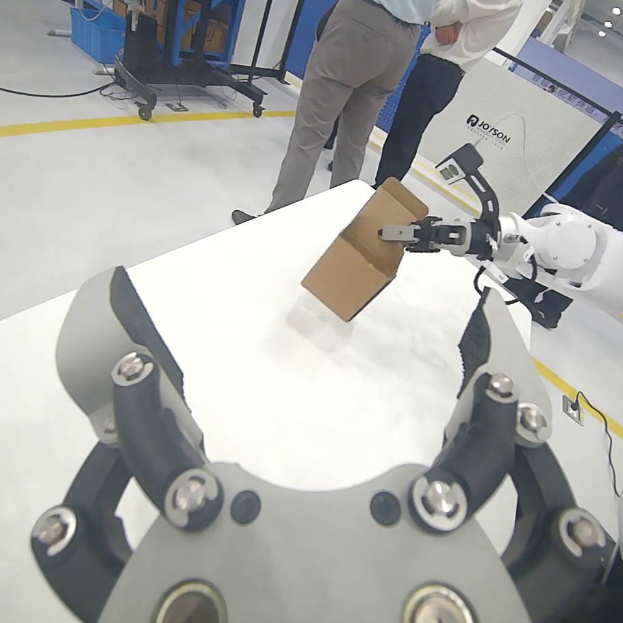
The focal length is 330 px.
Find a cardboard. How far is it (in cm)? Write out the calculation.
Pixel: (358, 264)
Edges: (325, 305), (416, 198)
Size in pixels = sqrt((416 - 325)^2 + (305 - 198)^2) = 140 px
Actual size ≈ 20.0 cm
Distance = focal length * actual size / size in pixels = 330 * 20.0 / 140 = 47.1 cm
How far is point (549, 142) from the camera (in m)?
2.58
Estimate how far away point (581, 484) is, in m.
1.28
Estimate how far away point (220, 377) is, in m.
0.38
